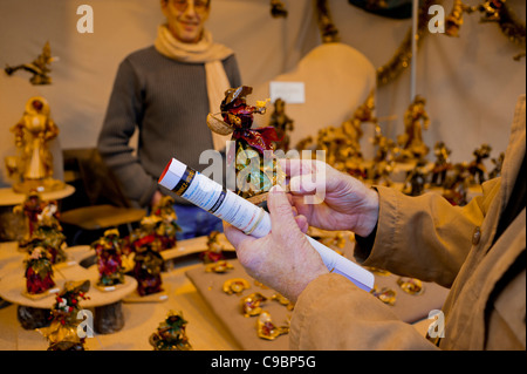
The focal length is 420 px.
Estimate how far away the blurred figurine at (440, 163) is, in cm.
178.2
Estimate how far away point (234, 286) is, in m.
0.995
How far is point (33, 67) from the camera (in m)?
1.440
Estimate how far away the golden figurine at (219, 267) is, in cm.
108.7
